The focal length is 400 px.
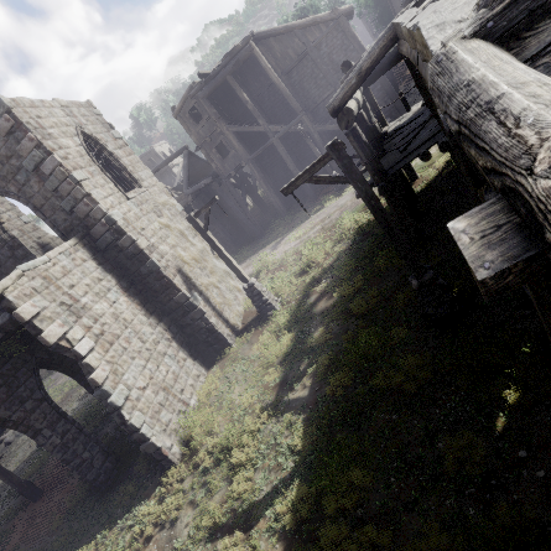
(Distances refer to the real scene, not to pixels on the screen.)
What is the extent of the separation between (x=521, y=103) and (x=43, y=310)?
11854 millimetres

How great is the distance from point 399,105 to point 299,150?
7.22 m

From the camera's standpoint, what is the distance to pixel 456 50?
2.43 meters

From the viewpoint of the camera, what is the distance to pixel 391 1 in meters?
29.3

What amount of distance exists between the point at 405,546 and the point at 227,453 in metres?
6.17

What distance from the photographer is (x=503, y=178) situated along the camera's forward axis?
1.63 metres

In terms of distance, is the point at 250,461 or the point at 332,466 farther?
the point at 250,461

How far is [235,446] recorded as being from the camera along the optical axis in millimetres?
10649

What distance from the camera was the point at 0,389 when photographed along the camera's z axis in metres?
11.6

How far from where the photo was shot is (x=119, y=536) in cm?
1020

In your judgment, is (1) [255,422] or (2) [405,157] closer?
(1) [255,422]

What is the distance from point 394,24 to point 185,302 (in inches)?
419

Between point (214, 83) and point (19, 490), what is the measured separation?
82.5 feet

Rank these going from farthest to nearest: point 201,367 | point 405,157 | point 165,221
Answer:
point 165,221 → point 201,367 → point 405,157

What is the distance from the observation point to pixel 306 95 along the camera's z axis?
94.4 ft

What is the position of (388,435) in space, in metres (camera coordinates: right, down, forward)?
(2.18, 3.13, 7.50)

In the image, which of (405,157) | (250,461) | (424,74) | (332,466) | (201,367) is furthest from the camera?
(201,367)

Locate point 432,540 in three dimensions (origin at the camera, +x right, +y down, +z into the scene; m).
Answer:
(2.21, 3.74, 5.30)

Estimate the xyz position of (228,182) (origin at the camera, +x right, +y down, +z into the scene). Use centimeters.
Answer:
(-350, -661, 2966)

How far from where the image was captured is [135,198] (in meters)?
16.4

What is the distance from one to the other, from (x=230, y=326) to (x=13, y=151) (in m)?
9.84

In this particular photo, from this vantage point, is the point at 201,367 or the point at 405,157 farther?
the point at 201,367

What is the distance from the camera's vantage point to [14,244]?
48.5 ft
